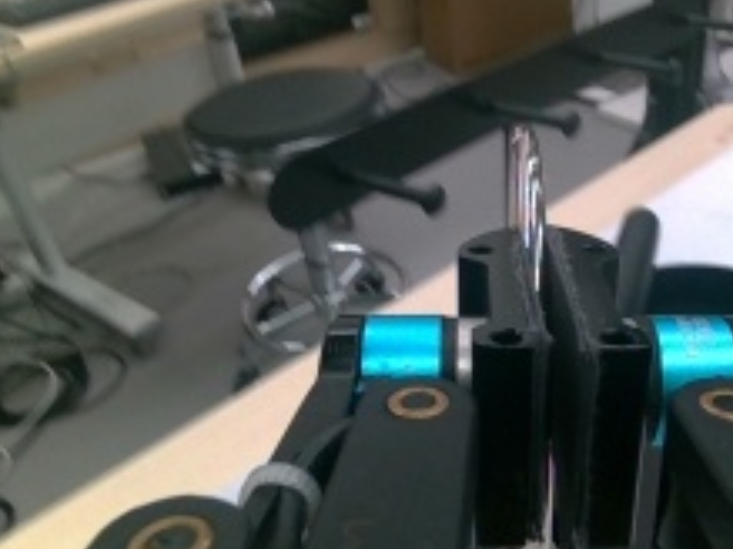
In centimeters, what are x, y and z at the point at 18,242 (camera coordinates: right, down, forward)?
(-86.0, -7.9, 195.4)

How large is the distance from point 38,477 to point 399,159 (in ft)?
4.206

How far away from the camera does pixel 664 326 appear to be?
0.086m

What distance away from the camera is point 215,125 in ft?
3.649

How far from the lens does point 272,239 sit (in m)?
1.856

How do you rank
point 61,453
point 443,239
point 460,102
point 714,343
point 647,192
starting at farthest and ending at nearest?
point 443,239
point 61,453
point 647,192
point 460,102
point 714,343

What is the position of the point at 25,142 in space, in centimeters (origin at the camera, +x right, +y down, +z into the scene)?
(-70.2, -27.5, 162.8)

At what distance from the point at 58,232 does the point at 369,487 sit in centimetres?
217.1

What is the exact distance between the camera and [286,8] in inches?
105.73

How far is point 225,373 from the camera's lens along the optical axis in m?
1.463

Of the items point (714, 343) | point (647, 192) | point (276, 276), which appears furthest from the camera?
point (276, 276)

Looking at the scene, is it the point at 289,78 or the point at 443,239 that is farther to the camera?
the point at 443,239

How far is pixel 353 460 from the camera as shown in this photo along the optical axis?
67 mm

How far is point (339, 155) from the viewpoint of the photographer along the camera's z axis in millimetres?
223

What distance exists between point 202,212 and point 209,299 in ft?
1.407

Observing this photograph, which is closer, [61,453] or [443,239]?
[61,453]

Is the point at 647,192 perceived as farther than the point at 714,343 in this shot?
Yes

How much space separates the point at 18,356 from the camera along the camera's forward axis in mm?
1601

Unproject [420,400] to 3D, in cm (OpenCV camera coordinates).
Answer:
(0.6, 1.3, 7.6)

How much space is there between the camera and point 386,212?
6.261 feet

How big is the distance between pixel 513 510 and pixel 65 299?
5.749ft

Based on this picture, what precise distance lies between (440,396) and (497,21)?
265.3cm

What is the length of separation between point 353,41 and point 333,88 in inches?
65.44
